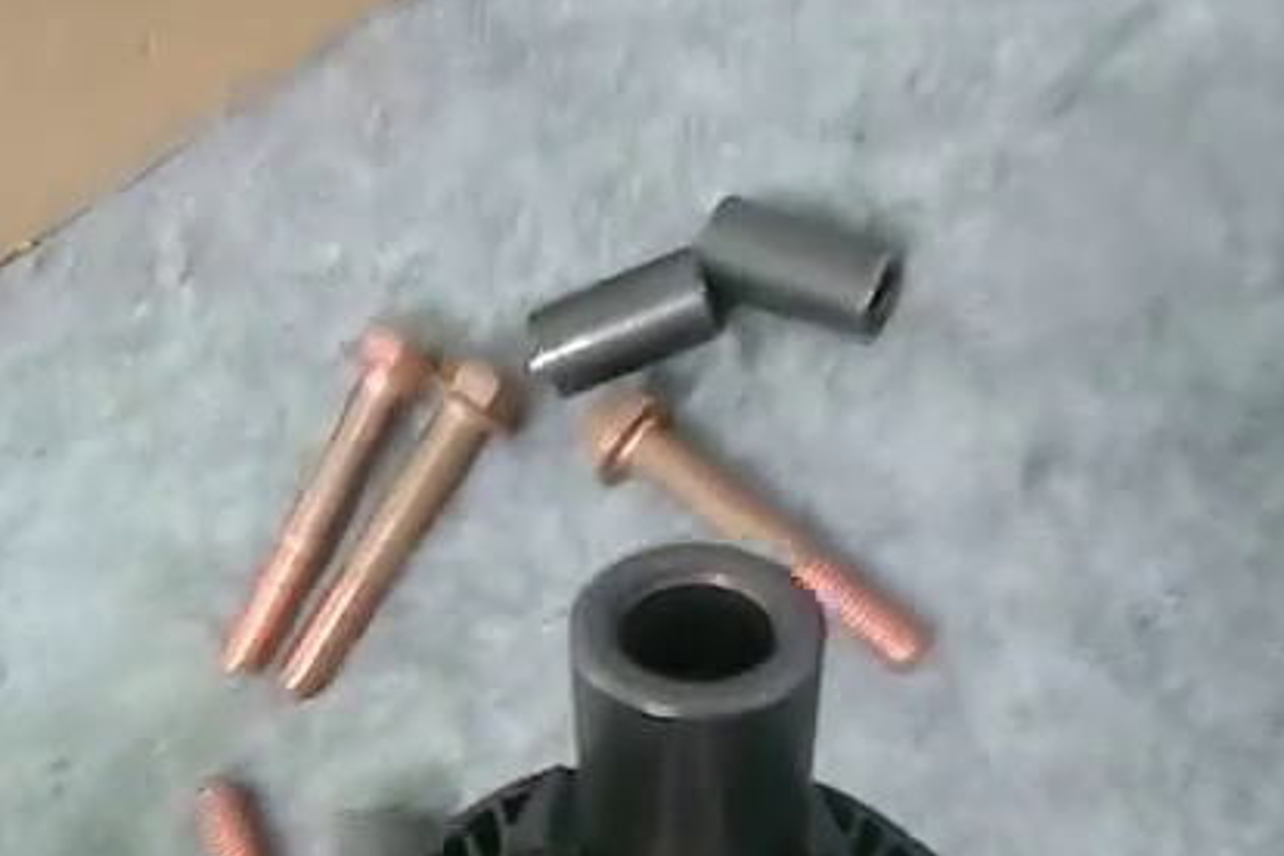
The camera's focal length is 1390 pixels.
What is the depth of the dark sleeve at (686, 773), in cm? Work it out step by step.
True span ≈ 1.9 cm
Edges: (578, 773), (811, 773)
Span in pixels = 811 - 578 = 233 px
Depth = focal length × true span / span in pixels = 1390 × 1.9 / 233 = 11.3 cm
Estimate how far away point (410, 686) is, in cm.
27.6
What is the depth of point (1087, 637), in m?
0.245
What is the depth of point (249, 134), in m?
0.301
